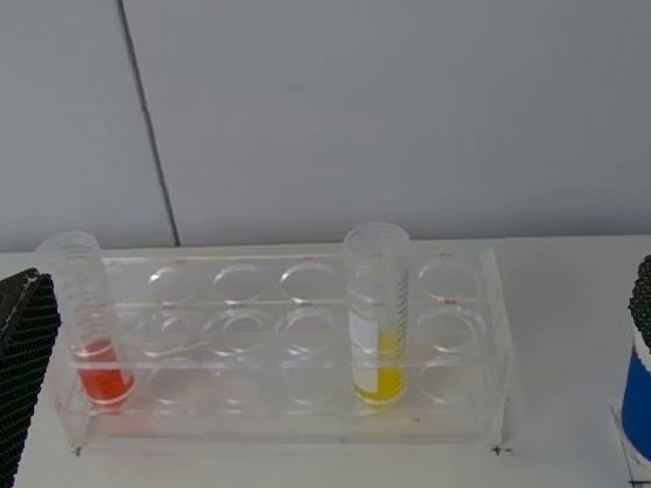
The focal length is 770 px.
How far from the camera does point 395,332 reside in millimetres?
359

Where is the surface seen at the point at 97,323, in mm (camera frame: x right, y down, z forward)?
(-114, 40, 376)

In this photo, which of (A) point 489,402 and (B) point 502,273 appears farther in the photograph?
(B) point 502,273

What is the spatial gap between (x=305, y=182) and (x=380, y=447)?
20.0 centimetres

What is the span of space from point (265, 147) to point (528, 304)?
0.197 metres

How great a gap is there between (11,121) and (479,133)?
0.304m

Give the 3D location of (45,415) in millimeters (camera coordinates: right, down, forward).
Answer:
(-165, 100, 432)

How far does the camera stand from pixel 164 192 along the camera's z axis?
537 millimetres

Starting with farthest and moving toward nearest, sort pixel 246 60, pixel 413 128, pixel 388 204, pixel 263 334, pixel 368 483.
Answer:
pixel 388 204 → pixel 413 128 → pixel 246 60 → pixel 263 334 → pixel 368 483

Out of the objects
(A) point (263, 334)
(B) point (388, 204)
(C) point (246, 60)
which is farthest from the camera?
(B) point (388, 204)

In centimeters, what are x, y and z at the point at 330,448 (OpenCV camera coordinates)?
(0.2, 11.1, 40.6)

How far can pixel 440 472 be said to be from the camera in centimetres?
39.1

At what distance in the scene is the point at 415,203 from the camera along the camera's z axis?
21.17 inches

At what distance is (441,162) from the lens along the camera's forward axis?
51.7 centimetres

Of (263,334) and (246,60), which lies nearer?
(263,334)

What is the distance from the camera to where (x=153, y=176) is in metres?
0.527

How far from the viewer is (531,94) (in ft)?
1.596

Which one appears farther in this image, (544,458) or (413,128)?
(413,128)

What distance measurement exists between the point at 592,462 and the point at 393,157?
22.9 centimetres

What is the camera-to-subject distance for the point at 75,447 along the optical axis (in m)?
0.412

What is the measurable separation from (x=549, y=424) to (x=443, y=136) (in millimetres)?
196

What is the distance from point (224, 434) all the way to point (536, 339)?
0.194 m

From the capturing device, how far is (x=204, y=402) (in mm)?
408
